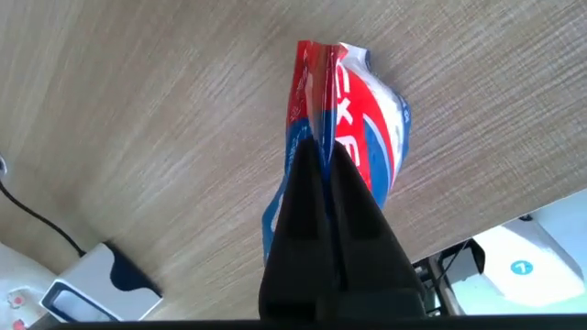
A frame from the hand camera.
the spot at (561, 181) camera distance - 7.9 in.
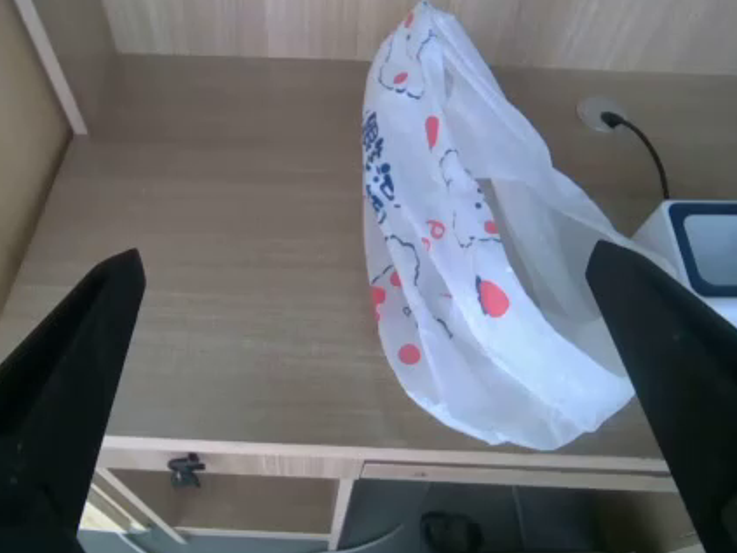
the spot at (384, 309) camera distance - 17.9 in.
